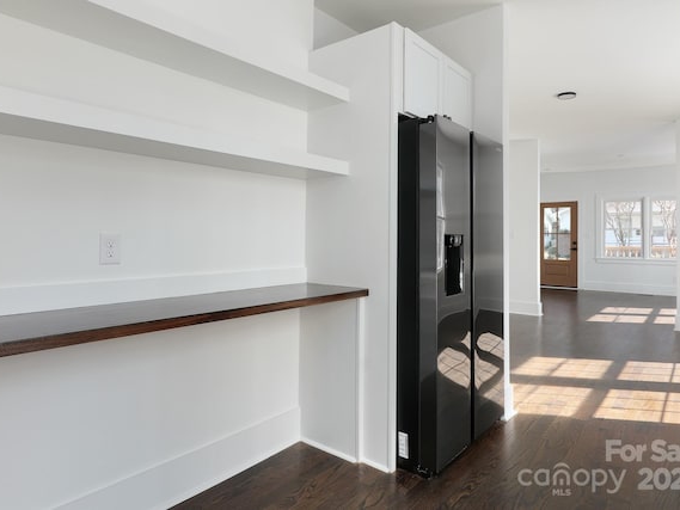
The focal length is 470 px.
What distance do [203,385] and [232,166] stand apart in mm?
979

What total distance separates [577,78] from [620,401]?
107 inches

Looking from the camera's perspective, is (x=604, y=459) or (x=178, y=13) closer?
(x=178, y=13)

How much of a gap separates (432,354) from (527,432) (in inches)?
37.9

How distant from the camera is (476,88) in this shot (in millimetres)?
2891

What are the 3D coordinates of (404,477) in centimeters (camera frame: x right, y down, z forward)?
(30, 102, 217)

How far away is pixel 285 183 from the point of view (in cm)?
246

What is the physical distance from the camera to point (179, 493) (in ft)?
6.54

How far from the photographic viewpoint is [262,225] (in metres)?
2.34

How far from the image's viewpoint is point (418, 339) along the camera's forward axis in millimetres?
2181

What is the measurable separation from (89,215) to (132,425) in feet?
2.70

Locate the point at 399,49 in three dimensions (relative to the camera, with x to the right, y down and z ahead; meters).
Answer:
(0.28, -0.97, 2.23)

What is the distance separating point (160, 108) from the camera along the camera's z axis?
1896mm

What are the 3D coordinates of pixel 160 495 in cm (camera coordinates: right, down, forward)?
(-72, 97, 193)

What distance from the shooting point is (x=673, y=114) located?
208 inches

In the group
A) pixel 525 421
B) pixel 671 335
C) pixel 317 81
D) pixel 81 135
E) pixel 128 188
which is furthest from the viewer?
pixel 671 335

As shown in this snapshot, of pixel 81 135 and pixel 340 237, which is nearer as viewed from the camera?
pixel 81 135

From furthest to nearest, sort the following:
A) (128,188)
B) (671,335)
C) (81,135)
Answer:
1. (671,335)
2. (128,188)
3. (81,135)

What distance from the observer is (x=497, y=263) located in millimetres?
2776

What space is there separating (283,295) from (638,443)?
2084mm

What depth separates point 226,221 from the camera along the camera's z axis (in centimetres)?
218

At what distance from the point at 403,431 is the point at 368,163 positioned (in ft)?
4.24

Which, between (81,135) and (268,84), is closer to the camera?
(81,135)
